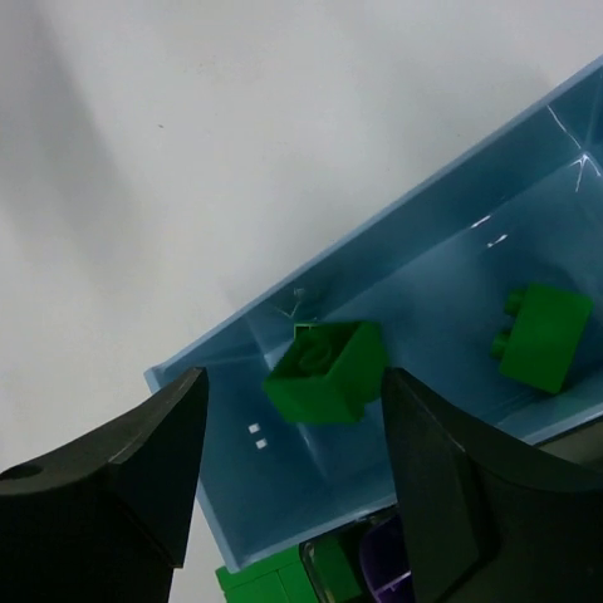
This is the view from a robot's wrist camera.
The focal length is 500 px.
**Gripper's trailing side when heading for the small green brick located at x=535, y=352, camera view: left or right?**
left

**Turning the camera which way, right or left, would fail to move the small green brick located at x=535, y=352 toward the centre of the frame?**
left

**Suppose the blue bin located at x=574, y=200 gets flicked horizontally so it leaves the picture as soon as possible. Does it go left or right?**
right

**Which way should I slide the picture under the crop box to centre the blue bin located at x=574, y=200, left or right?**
left

